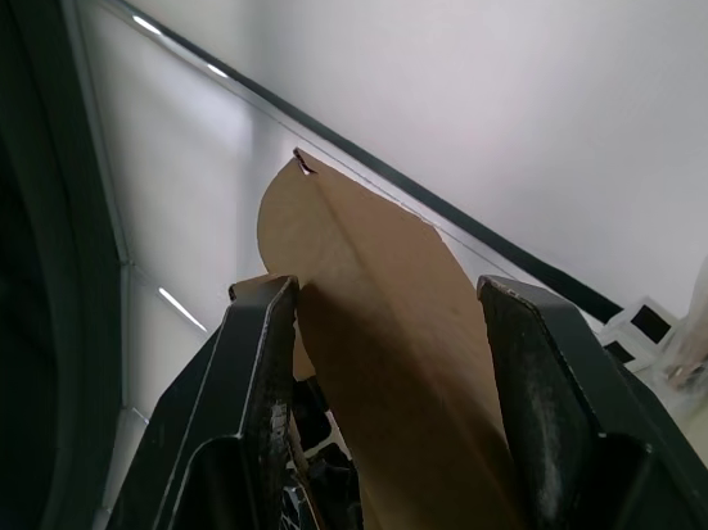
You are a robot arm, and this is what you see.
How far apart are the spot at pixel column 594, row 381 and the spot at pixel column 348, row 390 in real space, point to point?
About 40 millimeters apart.
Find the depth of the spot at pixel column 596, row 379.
It's 62 millimeters away.
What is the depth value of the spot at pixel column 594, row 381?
The depth is 62 millimeters.
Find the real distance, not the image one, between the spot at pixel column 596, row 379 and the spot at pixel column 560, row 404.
My estimate is 6 millimeters.
